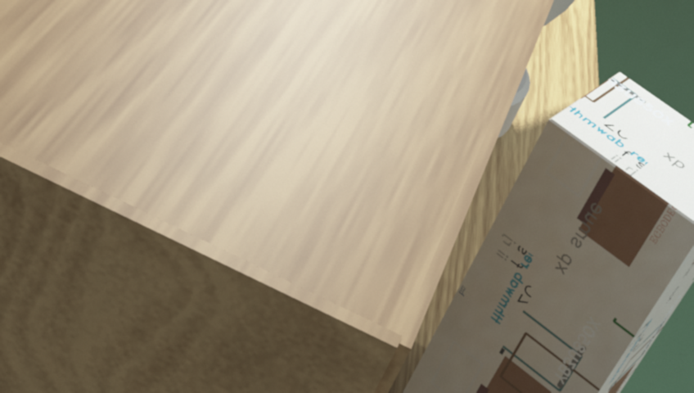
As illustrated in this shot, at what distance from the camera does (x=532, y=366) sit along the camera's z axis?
0.679 m

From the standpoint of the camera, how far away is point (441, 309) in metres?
0.821

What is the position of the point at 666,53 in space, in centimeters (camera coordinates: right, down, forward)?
(55.6, -24.9, 272.1)

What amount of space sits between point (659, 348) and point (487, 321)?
146.2 cm

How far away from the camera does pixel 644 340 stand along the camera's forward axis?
0.681 m

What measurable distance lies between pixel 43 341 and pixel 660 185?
0.277m

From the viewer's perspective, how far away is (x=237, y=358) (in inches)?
16.76

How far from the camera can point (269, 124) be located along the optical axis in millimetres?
463

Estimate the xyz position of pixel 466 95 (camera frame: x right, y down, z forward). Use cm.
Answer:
(3.9, -3.3, 51.1)

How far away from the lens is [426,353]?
711 millimetres

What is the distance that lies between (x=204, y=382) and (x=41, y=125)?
0.084m

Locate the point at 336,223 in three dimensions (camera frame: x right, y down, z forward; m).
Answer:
(-0.003, 0.007, 0.439)

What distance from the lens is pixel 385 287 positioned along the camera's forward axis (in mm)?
425

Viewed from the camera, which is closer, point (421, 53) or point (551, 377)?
point (421, 53)

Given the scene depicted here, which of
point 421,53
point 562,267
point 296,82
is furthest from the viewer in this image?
point 562,267

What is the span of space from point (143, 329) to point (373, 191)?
78mm

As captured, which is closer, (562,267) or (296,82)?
(296,82)

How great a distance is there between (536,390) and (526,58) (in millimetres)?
194

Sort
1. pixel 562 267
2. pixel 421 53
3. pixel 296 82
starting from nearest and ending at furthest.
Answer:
1. pixel 296 82
2. pixel 421 53
3. pixel 562 267

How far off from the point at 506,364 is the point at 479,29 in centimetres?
19.4

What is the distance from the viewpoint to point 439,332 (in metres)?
0.703

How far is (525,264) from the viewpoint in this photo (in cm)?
66.1
